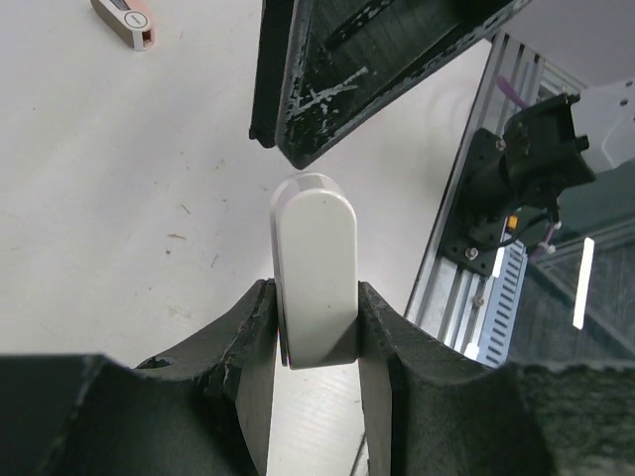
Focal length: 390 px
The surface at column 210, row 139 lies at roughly 0.393 metres from the camera.
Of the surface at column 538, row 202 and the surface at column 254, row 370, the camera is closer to the surface at column 254, row 370.
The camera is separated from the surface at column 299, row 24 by 0.108 metres.
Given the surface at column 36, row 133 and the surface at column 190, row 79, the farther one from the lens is the surface at column 190, row 79.
